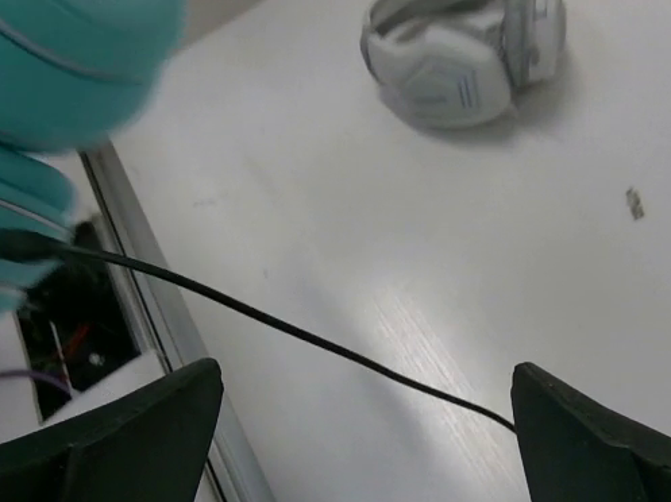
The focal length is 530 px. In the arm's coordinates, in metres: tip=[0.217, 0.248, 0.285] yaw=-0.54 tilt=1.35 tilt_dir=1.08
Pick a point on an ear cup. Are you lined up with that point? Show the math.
Ear cup: at (50, 64)
Where the gripper would land if lowered straight down: (463, 497)
Gap right in the image ~ -0.060 m
Gap up in the image ~ 0.057 m
Image right, in the arm's axes = (cos(yaw), sin(yaw)) = (cos(-0.54), sin(-0.54)) = (0.858, -0.514)
Image up, in the arm's axes = (-sin(yaw), cos(yaw)) = (0.514, 0.858)
Move = gap right * image right + gap up * image up = -0.060 * (0.858, -0.514) + 0.057 * (0.514, 0.858) = (-0.022, 0.080) m
New position = tip + move = (0.217, 0.248) + (-0.022, 0.080) = (0.195, 0.328) m
Length of the move = sqrt((-0.022)**2 + 0.080**2) = 0.083 m
Lined up (within 0.02 m)? 0.083 >= 0.02, so no
